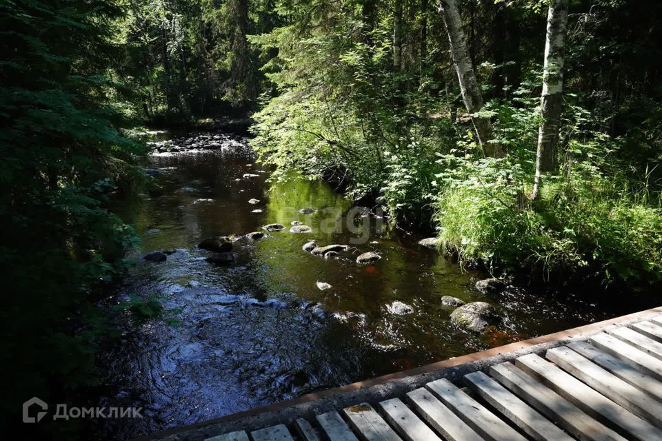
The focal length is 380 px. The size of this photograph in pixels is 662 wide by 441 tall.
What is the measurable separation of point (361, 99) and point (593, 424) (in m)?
8.79

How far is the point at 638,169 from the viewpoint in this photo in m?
6.86

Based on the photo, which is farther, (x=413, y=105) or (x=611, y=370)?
(x=413, y=105)

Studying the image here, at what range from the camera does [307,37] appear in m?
12.2

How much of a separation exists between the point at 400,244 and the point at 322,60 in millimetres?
5381

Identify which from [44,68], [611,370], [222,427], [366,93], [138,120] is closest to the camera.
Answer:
[222,427]

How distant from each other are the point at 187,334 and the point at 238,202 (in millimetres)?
7632

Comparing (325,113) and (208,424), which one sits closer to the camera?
(208,424)

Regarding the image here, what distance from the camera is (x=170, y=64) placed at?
36.4 metres

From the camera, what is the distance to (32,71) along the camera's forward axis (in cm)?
404

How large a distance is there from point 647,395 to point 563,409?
2.18 ft

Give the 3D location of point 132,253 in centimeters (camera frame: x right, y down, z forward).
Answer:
(-408, 69, 773)

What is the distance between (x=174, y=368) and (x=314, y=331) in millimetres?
1806

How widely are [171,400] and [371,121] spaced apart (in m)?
8.54

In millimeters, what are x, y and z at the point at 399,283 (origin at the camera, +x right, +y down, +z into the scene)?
(1192, 1096, 6520)

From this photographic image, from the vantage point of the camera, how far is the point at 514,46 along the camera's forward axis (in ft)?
37.3

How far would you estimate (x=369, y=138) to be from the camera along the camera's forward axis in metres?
10.7

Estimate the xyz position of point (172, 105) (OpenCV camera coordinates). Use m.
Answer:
(-15.06, -10.93, 35.72)

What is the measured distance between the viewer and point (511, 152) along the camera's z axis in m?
7.66

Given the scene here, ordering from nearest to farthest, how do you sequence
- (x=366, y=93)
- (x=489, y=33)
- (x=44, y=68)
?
(x=44, y=68) → (x=366, y=93) → (x=489, y=33)

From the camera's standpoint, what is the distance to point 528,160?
7.28m

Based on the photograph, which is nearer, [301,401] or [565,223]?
[301,401]

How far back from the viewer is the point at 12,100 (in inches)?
122
